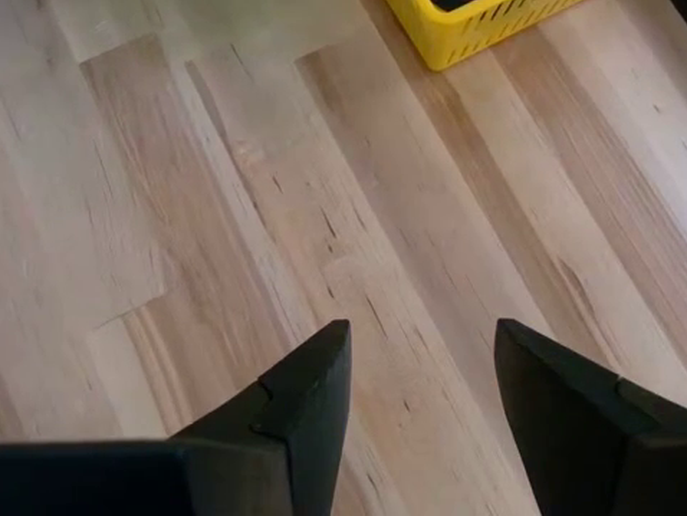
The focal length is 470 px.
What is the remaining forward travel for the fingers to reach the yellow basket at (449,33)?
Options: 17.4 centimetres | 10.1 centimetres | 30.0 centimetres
10.1 centimetres
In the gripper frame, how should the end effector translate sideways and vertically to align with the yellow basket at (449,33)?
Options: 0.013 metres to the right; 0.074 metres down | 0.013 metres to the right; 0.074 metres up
0.013 metres to the right; 0.074 metres up
